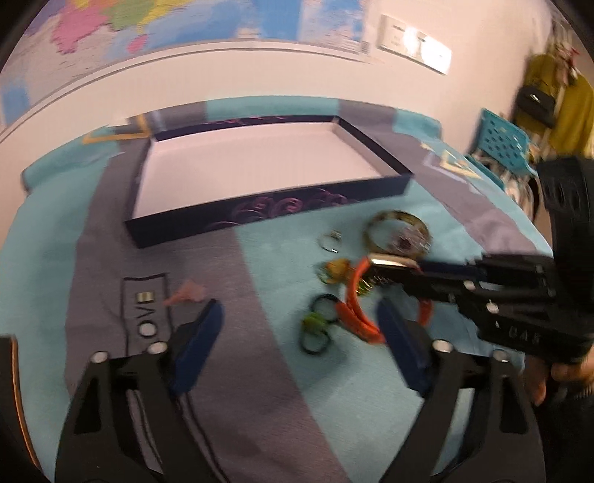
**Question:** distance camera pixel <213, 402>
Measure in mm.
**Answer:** Around 98 mm.

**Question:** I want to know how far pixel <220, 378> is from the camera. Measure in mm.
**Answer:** Around 109 mm.

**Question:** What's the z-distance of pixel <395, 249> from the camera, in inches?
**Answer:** Around 7.3 in.

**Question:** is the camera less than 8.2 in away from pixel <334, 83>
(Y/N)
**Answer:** N.

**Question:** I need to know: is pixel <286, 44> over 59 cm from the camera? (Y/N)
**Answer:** N.

